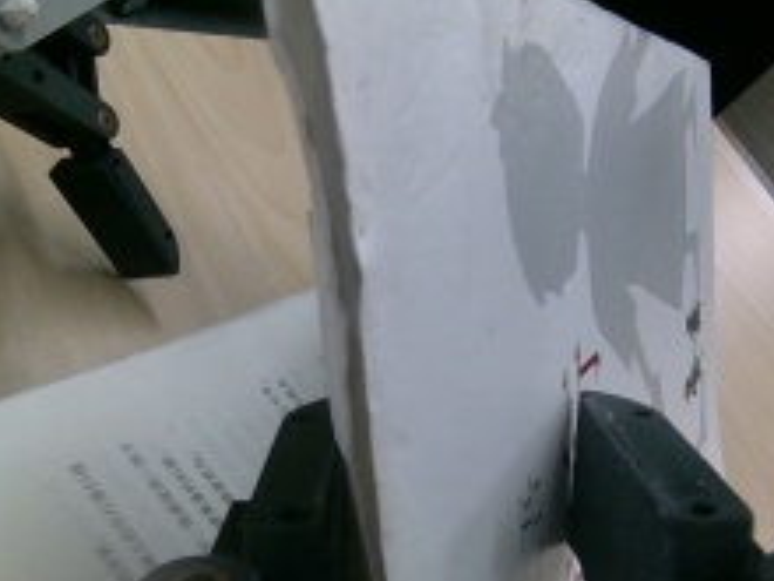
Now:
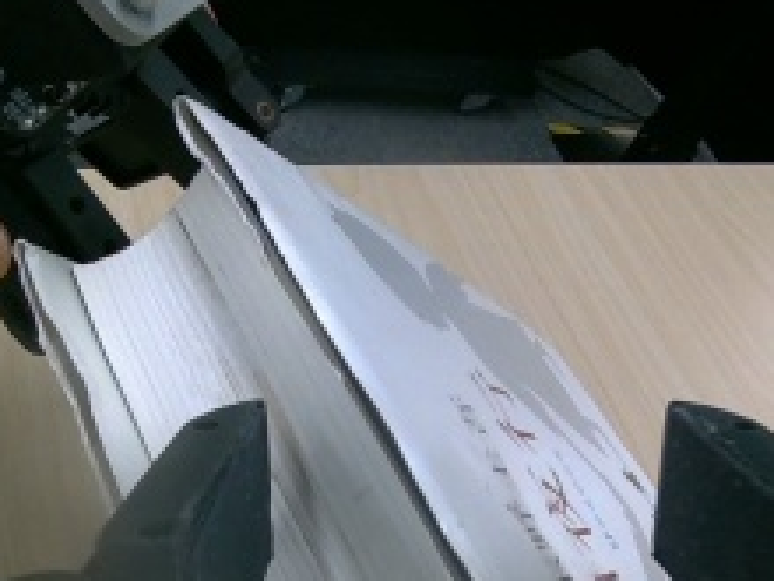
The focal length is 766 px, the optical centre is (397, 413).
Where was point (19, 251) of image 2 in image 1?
moved
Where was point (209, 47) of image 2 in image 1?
moved
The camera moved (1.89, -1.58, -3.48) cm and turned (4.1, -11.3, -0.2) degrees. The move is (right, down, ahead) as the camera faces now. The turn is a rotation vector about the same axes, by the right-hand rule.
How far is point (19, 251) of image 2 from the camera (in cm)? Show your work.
Same point in image 1: it moved, so can't triangulate
Depth by eye ≈ 13.3 cm
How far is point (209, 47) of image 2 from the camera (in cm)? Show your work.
Same point in image 1: it moved, so can't triangulate
Depth by eye ≈ 17.5 cm
